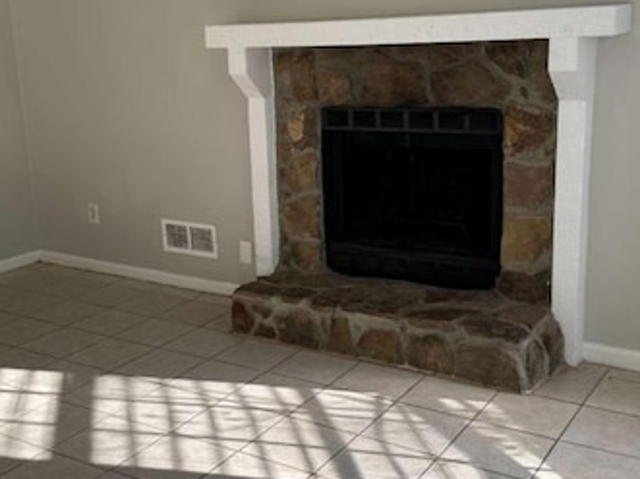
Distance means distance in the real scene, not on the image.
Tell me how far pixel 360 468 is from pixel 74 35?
3056mm

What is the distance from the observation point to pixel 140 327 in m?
4.08

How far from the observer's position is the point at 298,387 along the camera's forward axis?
11.1 feet

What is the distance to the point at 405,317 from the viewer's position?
3.48 meters

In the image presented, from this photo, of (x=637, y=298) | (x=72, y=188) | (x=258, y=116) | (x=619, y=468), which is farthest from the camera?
(x=72, y=188)

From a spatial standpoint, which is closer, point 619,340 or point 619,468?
point 619,468

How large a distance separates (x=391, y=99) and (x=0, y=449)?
2127mm

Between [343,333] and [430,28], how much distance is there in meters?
1.30

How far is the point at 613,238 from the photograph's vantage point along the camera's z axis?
337 centimetres

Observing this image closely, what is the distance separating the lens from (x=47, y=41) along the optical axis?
4796 mm

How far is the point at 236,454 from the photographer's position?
2.88m

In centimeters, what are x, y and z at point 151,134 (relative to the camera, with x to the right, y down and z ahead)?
(-91, -57, 454)

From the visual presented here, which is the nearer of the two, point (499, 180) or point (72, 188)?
point (499, 180)

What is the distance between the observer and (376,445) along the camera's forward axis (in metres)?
2.92

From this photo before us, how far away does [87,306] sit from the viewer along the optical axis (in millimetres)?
4411

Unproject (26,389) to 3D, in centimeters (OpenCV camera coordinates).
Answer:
(-119, 61, 343)

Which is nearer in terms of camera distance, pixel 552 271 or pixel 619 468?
pixel 619 468

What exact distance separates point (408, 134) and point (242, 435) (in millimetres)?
1524

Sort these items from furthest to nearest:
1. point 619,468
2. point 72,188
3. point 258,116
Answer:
point 72,188, point 258,116, point 619,468

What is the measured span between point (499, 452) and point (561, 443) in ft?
0.72

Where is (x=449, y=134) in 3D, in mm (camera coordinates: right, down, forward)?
(551, -451, 3652)

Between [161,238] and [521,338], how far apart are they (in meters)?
2.18

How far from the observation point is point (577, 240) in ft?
11.1
